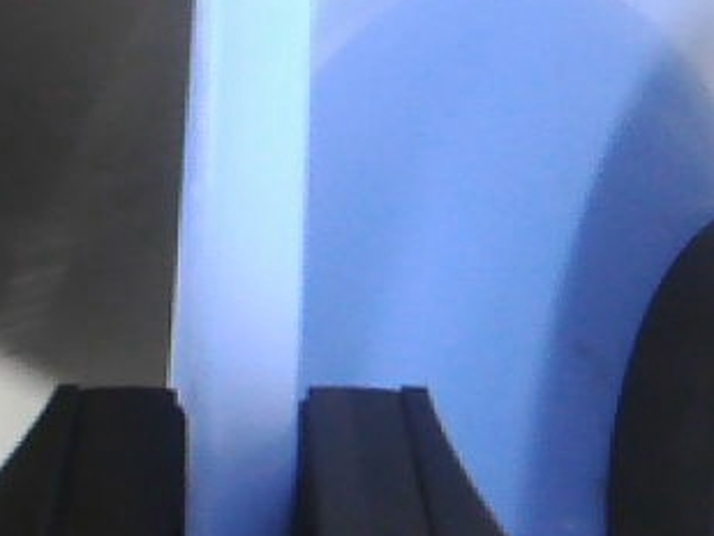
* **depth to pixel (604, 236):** 22.4 centimeters
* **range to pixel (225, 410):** 10.7 centimeters
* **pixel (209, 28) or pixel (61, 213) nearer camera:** pixel (209, 28)
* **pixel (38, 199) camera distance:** 35.4 centimeters
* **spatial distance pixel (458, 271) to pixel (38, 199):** 19.4 centimeters
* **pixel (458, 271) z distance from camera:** 20.2 centimeters
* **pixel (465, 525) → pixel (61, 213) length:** 28.8 centimeters
